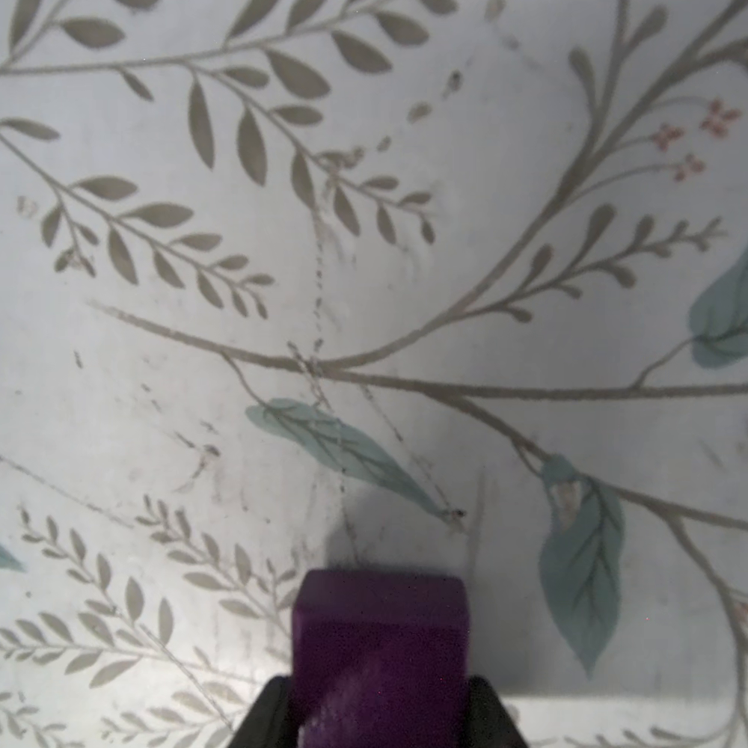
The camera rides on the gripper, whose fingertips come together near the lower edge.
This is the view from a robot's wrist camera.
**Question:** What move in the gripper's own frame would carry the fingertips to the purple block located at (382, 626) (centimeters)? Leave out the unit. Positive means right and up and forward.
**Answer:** (-0.1, 2.4, -0.4)

